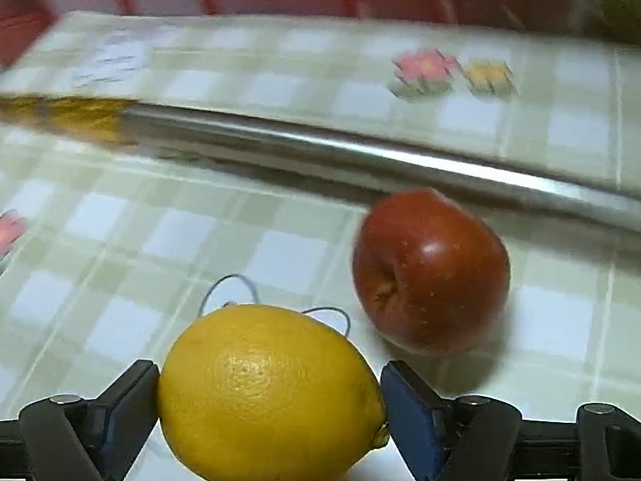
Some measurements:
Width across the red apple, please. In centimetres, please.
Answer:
6.5
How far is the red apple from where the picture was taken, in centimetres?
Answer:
20.0
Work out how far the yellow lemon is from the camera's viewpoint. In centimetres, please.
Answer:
12.1
